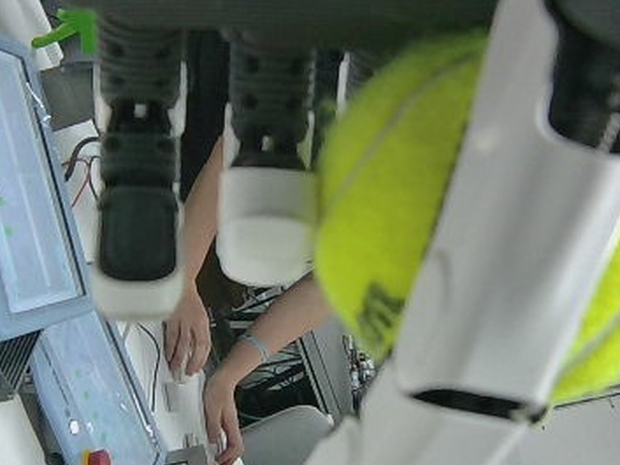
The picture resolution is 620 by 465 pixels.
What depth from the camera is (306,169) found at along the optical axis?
16.2 cm

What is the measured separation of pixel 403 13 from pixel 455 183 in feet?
0.079

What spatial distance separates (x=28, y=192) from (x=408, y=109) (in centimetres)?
75.8

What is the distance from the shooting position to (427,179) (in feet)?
0.351

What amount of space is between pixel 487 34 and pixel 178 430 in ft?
4.047

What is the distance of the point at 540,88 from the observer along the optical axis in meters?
0.076

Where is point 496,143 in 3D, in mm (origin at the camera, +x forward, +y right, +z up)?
(81, 18, 9)

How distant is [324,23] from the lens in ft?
0.332

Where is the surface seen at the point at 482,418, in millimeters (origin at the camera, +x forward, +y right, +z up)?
(95, 20, -22)

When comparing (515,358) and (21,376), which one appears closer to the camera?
(515,358)

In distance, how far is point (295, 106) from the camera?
6.21 inches

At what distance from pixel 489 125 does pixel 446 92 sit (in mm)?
23

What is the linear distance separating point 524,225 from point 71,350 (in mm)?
901

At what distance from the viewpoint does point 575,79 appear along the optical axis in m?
0.075

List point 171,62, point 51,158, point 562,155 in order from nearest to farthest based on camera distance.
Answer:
point 562,155
point 171,62
point 51,158

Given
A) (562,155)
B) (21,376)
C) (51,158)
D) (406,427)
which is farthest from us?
(51,158)

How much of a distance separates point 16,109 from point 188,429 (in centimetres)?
67.1

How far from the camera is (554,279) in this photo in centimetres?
8.4

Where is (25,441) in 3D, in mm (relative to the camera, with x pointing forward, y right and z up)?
(811, -288, -212)

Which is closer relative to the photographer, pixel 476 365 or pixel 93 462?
pixel 476 365

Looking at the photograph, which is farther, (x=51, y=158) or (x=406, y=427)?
(x=51, y=158)

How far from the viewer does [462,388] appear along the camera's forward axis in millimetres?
93

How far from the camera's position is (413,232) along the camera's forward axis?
0.111 meters
